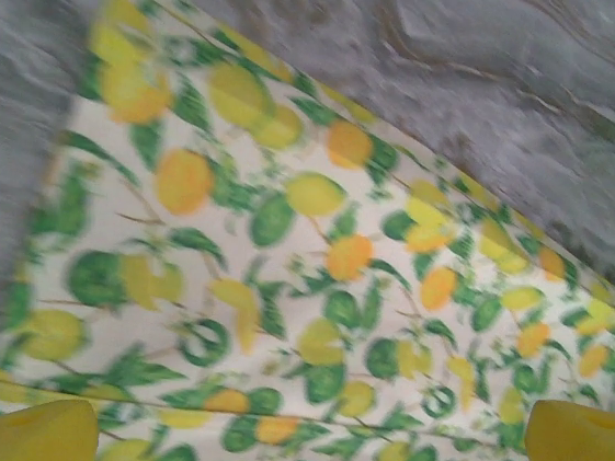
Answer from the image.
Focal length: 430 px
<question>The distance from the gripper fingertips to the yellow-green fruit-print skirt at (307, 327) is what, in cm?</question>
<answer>9.9 cm.</answer>
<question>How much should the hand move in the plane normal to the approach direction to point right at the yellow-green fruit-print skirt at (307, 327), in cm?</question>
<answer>Left: 0.1 cm, then down: 3.7 cm.</answer>
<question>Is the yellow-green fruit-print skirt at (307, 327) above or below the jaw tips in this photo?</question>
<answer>Above.</answer>
